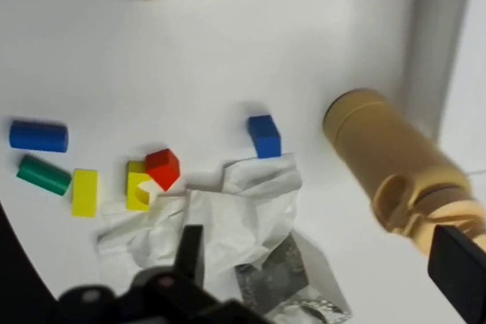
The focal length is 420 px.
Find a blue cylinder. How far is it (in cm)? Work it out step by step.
Pixel: (34, 135)
Opposite edges: (37, 150), (40, 122)
Apparent span = √((40 - 37)² + (150 - 122)²) = 28 px
True span ≈ 3.5 cm
Depth = focal length × true span / apparent span = 420 × 3.5 / 28 = 52.5 cm
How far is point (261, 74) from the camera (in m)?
0.53
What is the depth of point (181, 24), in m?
0.48
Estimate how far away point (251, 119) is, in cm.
56.2
